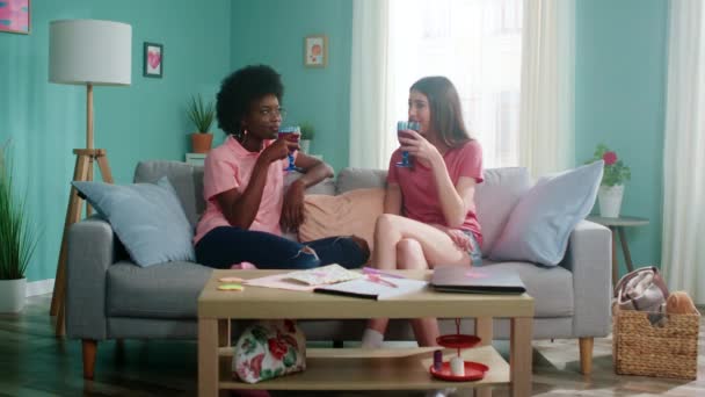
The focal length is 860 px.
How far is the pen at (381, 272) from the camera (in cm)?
265.8
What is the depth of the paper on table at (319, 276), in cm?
252.1
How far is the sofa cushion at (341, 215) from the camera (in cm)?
360.9
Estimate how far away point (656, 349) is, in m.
3.26
